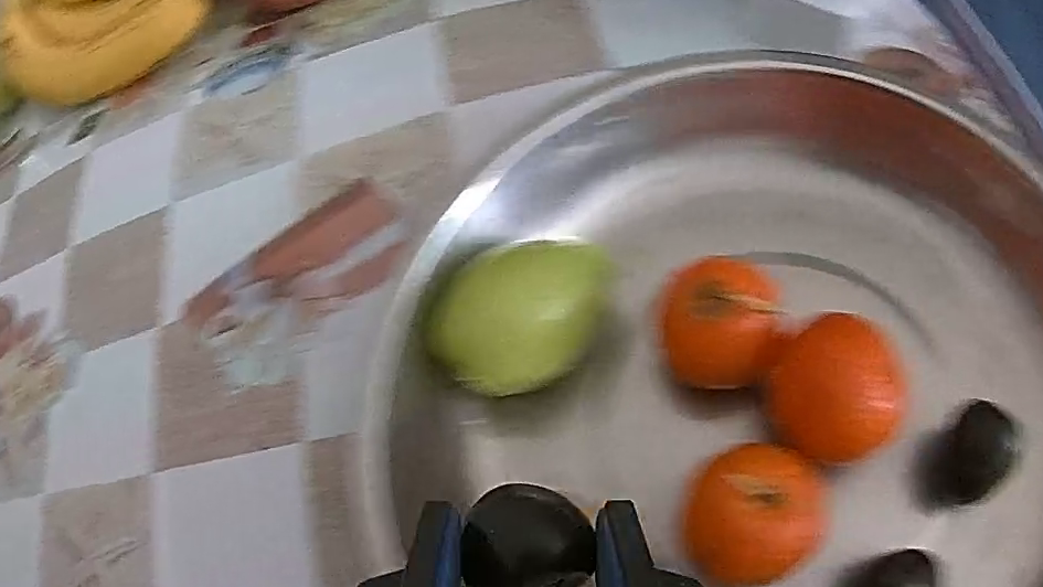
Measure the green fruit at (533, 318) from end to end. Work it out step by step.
Real size ≈ 4.8 cm
Opposite edges: (429, 318), (600, 318)
Size in pixels = 600 - 429 = 171 px
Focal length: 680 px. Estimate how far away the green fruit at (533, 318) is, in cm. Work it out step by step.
Distance from the camera = focal length * real size / size in pixels = 680 * 4.8 / 171 = 19.1 cm
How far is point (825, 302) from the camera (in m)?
0.199
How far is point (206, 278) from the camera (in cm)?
25.2
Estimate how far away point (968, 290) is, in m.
0.187
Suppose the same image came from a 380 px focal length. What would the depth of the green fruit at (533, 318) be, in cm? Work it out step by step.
Distance from the camera = focal length * real size / size in pixels = 380 * 4.8 / 171 = 10.7 cm
